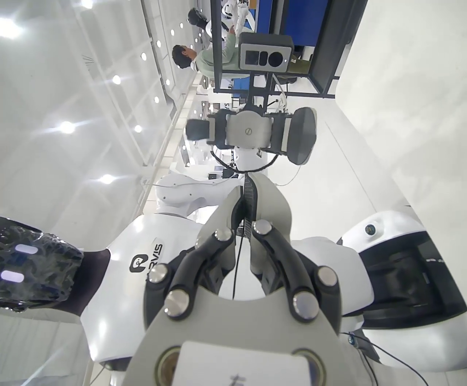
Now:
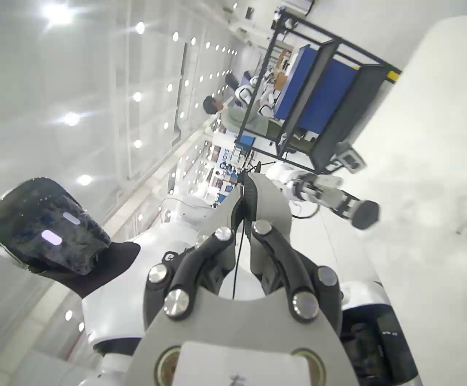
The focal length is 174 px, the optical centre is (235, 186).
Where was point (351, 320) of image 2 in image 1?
[388, 251]
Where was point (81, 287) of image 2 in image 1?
[74, 307]
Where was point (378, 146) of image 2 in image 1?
[392, 22]
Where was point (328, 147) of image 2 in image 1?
[329, 59]
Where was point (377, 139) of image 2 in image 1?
[388, 11]
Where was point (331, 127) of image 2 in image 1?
[328, 29]
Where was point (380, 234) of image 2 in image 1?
[416, 156]
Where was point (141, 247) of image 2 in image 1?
[111, 254]
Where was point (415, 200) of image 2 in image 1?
out of view
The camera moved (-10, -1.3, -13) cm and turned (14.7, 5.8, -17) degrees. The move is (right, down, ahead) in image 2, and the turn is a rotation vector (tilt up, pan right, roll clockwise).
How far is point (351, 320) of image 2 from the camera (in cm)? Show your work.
Same point in image 1: (388, 251)
Lens distortion: too large to triangulate
Estimated depth ≈ 80.0 cm
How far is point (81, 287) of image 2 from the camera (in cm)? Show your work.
Same point in image 1: (74, 307)
Lens distortion: too large to triangulate
Estimated depth ≈ 35.3 cm
